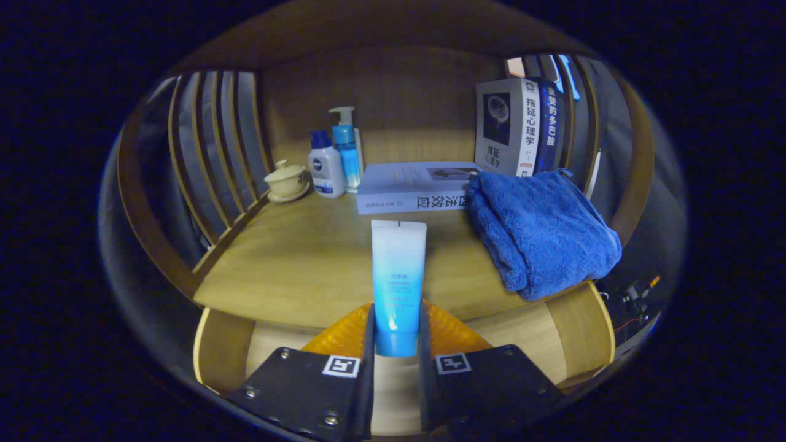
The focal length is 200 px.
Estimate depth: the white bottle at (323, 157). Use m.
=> 0.299
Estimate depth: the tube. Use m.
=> 0.126
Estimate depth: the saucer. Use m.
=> 0.333
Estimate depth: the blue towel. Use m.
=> 0.133
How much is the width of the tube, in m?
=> 0.031
